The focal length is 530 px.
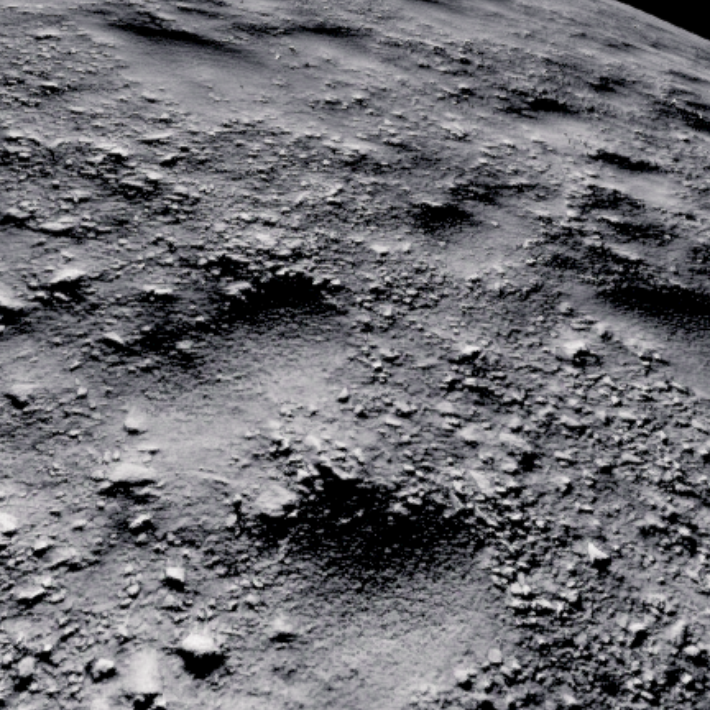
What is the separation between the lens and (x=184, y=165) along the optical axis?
9.20 feet

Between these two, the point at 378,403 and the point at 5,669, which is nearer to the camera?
the point at 5,669

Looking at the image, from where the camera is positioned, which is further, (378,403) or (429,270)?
(429,270)

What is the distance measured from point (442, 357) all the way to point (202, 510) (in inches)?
47.8

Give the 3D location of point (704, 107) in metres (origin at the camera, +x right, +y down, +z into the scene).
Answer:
(4.06, -2.94, 6.43)

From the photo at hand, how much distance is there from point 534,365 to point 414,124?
92.4 inches

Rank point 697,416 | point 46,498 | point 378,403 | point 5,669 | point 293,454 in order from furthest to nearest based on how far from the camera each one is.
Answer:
point 697,416 > point 378,403 > point 293,454 > point 46,498 > point 5,669

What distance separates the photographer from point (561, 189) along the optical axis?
380 cm

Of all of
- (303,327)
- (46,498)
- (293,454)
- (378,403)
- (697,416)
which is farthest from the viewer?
(697,416)

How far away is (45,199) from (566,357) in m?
2.58

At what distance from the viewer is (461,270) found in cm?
283

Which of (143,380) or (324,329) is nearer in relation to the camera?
(143,380)

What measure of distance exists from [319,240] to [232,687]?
193 cm

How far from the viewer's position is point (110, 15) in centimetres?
394

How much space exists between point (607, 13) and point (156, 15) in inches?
353

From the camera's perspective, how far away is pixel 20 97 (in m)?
2.82

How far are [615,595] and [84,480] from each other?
171cm

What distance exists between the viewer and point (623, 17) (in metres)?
10.0

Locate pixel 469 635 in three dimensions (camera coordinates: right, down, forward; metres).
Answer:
(0.31, 0.79, 1.64)

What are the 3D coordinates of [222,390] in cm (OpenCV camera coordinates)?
(-50, 12, 193)

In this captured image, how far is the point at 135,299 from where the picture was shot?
6.84 ft

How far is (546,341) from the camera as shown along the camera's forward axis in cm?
263

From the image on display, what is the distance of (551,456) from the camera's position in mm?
2173
